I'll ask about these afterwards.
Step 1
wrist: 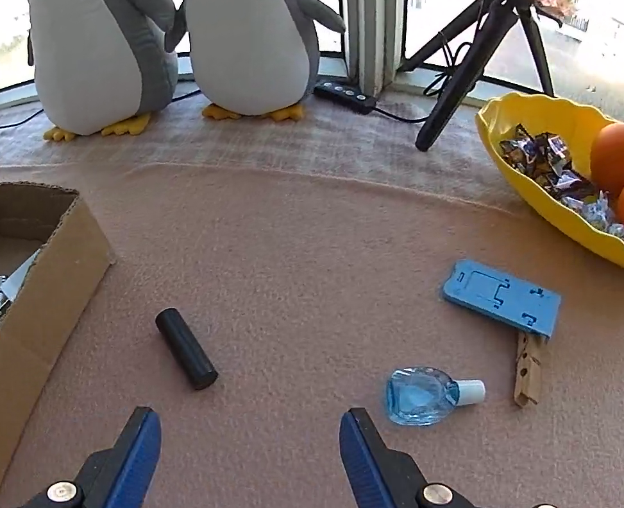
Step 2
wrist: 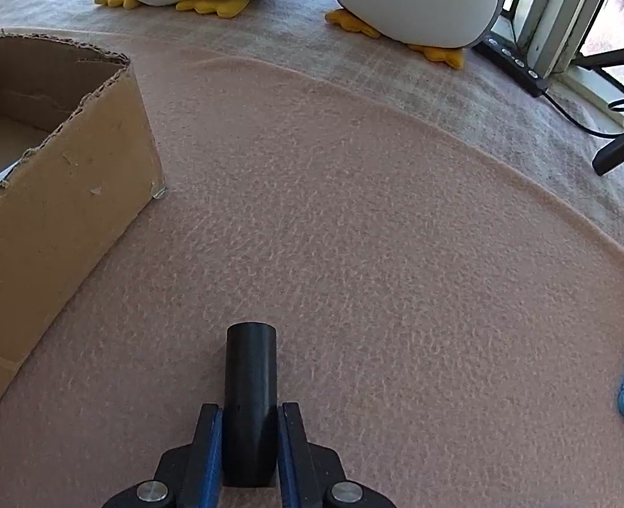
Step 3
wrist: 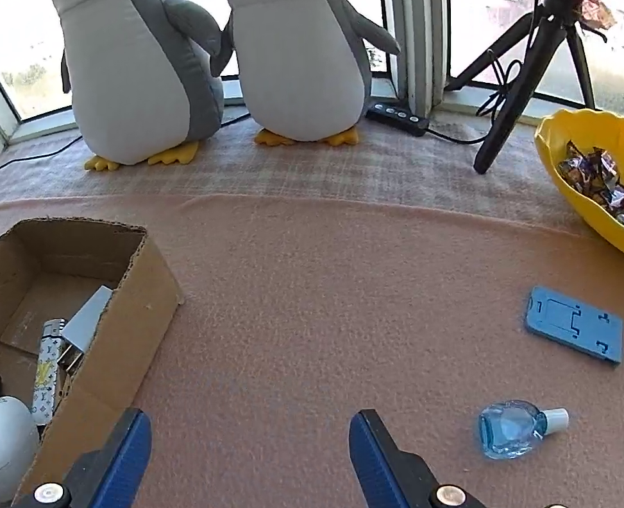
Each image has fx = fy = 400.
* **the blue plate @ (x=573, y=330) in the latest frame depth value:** 0.218 metres
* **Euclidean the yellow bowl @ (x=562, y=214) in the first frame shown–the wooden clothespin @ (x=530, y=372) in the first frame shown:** 0.113 metres
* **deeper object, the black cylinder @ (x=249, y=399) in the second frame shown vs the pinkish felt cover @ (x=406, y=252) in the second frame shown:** The pinkish felt cover
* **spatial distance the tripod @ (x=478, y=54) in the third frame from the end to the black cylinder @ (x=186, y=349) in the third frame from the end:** 0.323 metres
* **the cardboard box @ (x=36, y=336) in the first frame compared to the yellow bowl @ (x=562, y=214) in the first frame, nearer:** The cardboard box
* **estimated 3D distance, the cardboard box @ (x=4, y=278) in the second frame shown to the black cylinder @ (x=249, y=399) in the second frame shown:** 0.084 metres
